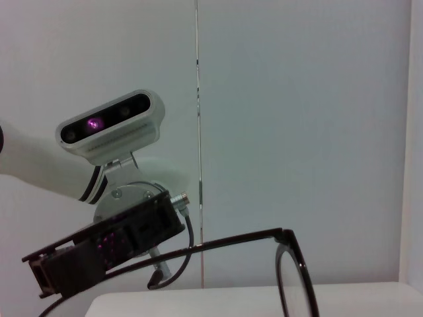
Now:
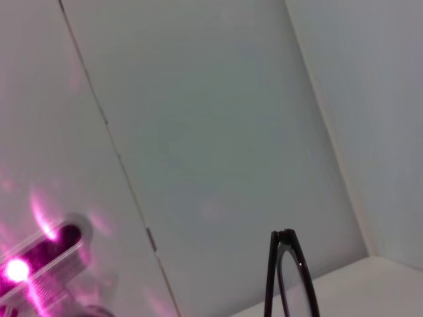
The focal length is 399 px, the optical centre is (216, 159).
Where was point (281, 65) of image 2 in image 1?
[373, 67]
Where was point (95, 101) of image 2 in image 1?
[186, 44]
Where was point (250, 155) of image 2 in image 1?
[310, 143]
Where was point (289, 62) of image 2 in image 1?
[382, 66]
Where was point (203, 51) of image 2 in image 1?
[302, 28]
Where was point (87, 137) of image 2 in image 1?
[168, 76]
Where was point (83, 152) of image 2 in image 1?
[160, 88]
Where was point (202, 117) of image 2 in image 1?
[278, 92]
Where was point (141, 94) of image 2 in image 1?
[229, 52]
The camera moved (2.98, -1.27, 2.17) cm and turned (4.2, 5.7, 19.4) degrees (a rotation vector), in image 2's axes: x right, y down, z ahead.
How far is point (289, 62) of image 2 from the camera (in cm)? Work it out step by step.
Match in image 1: (382, 66)
Lens distortion: small
Without the rotation = (382, 66) rotated by (-4.2, -5.7, -19.4) degrees = (302, 58)
Shift in x = 302 − 289 = 13 px
Pixels from centre = 302 − 216 = 86 px
Depth = (focal length × move right − pixels from centre × move ahead) ÷ shift = (399 × 2.98 − 86 × 2.17) ÷ 13 = (1189.02 − 186.62) ÷ 13 = 1002.4 ÷ 13 = 77.1 cm
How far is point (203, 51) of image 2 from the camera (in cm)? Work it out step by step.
Match in image 1: (302, 28)
Lens distortion: small
Without the rotation = (302, 28) rotated by (-4.2, -5.7, -19.4) degrees = (219, 47)
Shift in x = 219 − 203 = 16 px
Pixels from centre = 219 − 216 = 3 px
Depth = (focal length × move right − pixels from centre × move ahead) ÷ shift = (399 × 2.98 − 3 × 2.17) ÷ 16 = (1189.02 − 6.51) ÷ 16 = 1182.51 ÷ 16 = 73.9 cm
